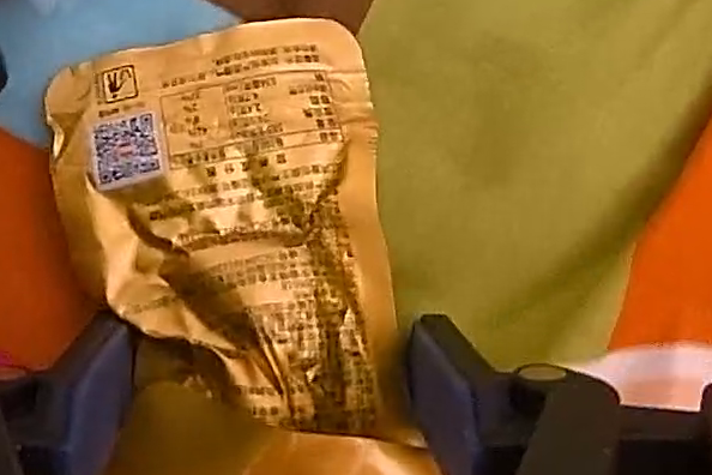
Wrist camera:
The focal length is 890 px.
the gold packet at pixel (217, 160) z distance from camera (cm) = 14.5
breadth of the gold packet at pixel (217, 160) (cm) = 5.1
